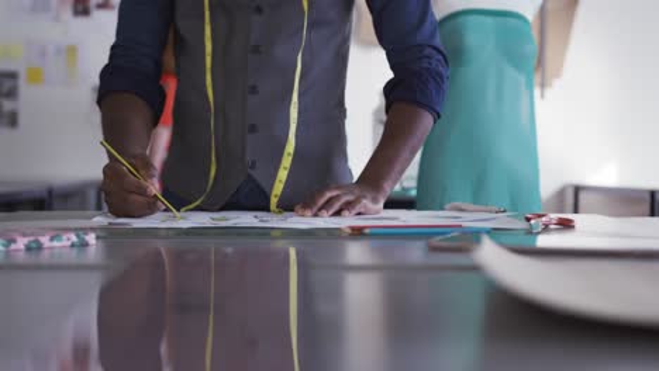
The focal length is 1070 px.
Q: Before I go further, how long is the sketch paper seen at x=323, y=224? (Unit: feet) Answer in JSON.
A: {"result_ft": 2.3}
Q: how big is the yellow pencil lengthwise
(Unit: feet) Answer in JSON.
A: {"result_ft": 0.6}
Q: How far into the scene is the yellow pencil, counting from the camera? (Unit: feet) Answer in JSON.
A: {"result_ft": 6.1}
